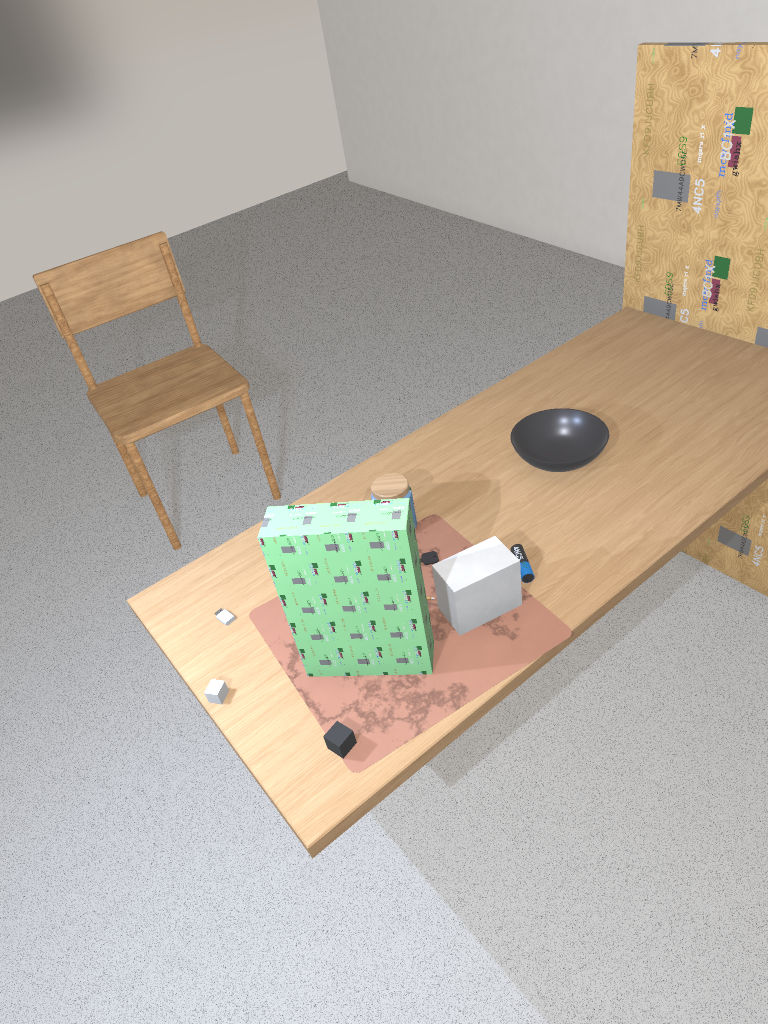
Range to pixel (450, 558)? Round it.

About 106 centimetres

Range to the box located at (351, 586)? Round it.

About 92 centimetres

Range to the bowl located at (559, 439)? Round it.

About 139 centimetres

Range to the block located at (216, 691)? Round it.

About 103 centimetres

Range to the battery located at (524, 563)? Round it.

About 113 centimetres

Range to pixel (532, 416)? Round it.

About 139 centimetres

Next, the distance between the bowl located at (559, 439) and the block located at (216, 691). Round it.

About 79 centimetres

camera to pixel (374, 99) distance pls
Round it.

About 469 centimetres

